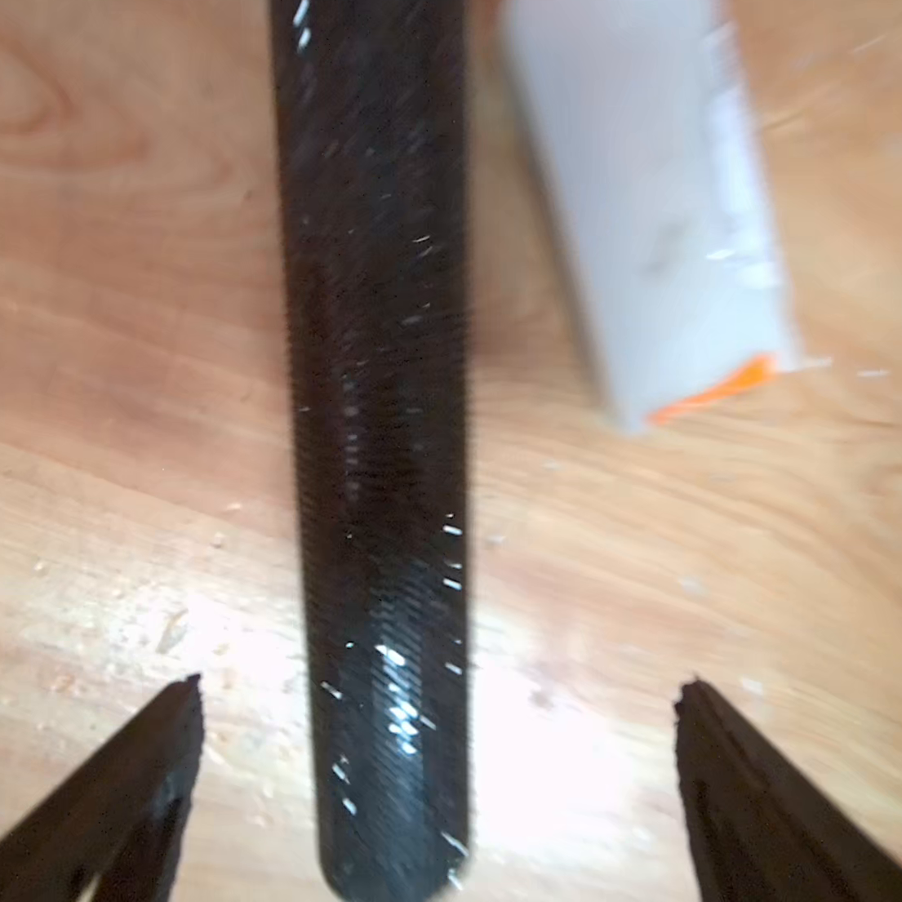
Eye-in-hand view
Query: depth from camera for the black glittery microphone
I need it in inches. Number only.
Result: 4.1
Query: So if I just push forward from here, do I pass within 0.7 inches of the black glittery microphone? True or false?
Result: False
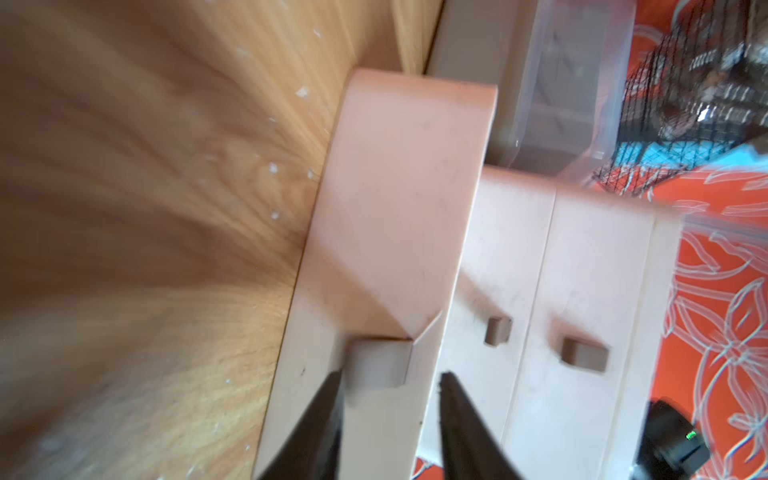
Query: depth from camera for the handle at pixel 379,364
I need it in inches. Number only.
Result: 4.6
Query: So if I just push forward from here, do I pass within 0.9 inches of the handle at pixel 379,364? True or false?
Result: True
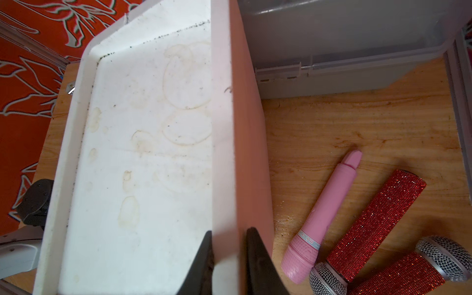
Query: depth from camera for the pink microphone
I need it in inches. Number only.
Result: 11.0
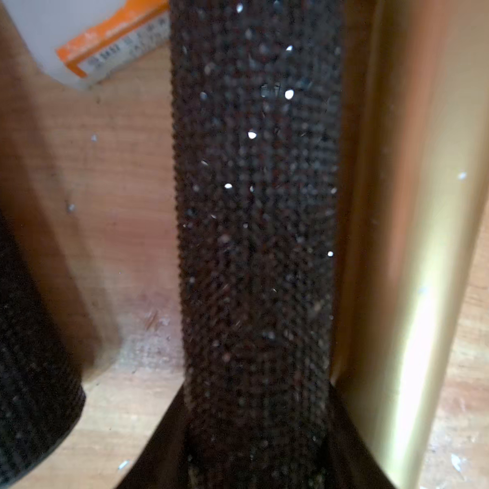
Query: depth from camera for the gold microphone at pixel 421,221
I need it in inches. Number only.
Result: 3.0
